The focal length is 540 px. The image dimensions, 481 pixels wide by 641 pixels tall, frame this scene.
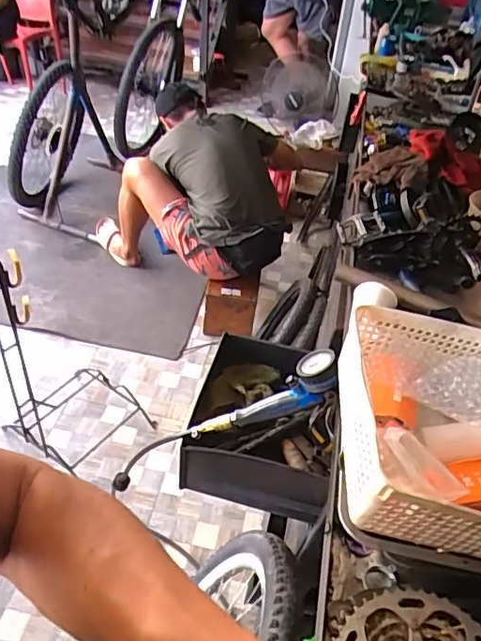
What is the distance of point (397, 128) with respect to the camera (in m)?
1.529

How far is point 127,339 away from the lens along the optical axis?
2.045 metres

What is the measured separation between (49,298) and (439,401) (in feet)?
6.034

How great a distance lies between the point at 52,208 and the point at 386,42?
153.6cm

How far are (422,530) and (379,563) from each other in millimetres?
177

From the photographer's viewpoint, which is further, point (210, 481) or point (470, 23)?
point (470, 23)

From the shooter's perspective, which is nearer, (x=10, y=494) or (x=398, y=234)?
(x=10, y=494)

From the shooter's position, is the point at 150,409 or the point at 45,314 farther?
the point at 45,314

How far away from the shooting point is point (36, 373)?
1.829m

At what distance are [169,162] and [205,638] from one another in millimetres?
1783

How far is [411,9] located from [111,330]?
1.770 metres

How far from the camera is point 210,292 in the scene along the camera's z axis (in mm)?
1990

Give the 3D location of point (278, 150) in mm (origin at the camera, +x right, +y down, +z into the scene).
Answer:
(145, -658, 2092)

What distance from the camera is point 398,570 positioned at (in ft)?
2.032

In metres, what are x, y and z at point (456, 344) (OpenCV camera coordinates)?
(0.253, 0.028, 0.630)

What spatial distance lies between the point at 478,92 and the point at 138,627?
60.35 inches

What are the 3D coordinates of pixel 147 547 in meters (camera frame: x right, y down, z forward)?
(-0.059, 0.145, 0.344)

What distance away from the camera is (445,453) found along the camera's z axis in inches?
21.26

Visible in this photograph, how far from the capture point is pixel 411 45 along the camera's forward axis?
216.1cm

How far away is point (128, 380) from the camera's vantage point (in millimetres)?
1867

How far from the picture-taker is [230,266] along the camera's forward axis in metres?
1.898

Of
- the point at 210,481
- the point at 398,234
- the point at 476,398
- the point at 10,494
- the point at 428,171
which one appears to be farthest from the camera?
the point at 428,171

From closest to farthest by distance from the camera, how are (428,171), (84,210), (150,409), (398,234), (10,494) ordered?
(10,494) → (398,234) → (428,171) → (150,409) → (84,210)
